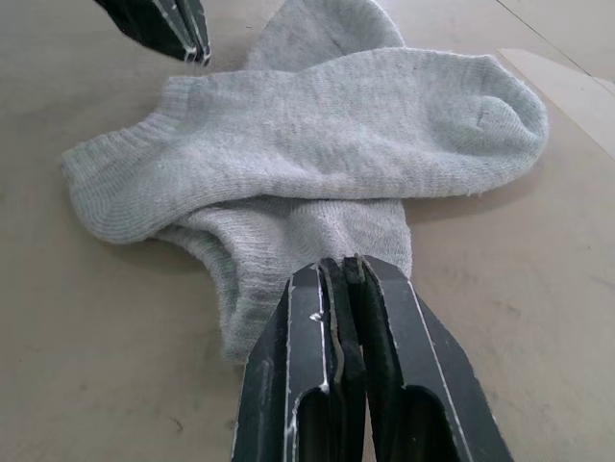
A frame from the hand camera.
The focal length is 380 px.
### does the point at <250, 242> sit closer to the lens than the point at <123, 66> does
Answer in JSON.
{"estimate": true}

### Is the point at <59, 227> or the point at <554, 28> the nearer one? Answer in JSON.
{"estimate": "point at <59, 227>"}

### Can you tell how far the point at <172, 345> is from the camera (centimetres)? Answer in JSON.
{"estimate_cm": 9.6}

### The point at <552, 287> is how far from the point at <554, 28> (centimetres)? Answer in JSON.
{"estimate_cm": 20.0}

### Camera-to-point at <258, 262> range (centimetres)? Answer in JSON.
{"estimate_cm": 10.2}

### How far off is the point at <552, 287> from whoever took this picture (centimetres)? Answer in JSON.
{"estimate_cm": 11.2}

